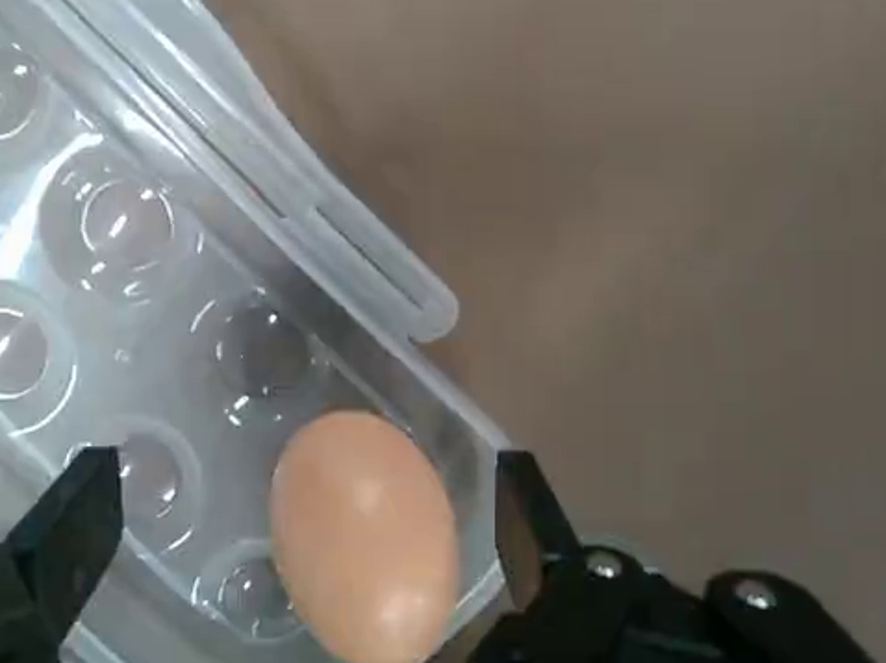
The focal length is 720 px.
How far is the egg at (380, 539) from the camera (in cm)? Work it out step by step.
Real span ≈ 4.2 cm
Edge pixels: (273, 539), (456, 539)
Apparent span = 456 - 273 = 183 px
Depth = focal length × real span / apparent span = 720 × 4.2 / 183 = 16.5 cm
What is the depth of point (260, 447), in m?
0.19
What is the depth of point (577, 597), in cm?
9.1
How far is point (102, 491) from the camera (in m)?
0.14
